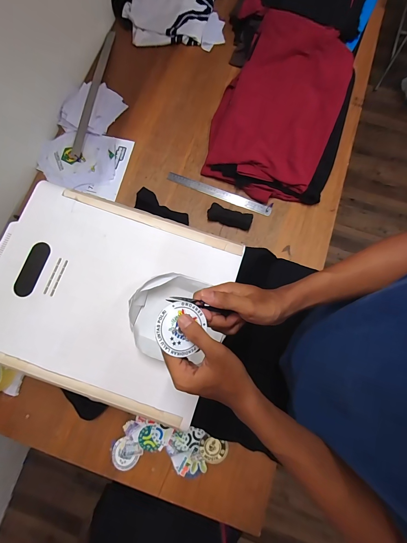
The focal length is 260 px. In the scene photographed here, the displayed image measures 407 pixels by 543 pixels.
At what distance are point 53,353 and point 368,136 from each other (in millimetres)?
2036

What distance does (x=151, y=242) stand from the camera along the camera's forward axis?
0.584 m

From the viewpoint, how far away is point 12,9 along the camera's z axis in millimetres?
742

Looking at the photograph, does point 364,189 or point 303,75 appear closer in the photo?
point 303,75

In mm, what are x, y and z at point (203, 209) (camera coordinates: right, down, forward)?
(-1, -183, 777)

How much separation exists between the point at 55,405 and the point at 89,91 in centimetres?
92.9

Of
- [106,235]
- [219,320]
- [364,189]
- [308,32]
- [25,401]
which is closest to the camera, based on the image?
[219,320]

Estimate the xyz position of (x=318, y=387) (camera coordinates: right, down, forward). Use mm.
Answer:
(167, 169, 387)

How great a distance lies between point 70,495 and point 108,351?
4.651ft

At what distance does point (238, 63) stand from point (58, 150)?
64.8 cm

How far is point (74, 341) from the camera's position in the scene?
0.541 metres

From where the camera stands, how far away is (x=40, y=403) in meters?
0.683

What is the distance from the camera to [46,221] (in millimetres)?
593

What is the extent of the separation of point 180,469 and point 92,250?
554mm

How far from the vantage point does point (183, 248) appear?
585 mm

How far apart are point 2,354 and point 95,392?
20.5cm

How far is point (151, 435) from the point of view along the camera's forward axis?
0.654 m

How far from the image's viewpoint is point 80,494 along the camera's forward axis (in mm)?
1399

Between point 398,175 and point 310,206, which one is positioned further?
point 398,175

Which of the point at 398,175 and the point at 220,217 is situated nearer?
the point at 220,217

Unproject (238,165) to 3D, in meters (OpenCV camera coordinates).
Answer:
(0.099, -0.298, 0.748)

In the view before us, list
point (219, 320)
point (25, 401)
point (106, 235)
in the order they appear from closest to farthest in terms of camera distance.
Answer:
point (219, 320)
point (106, 235)
point (25, 401)

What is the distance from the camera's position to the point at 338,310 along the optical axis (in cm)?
40.6
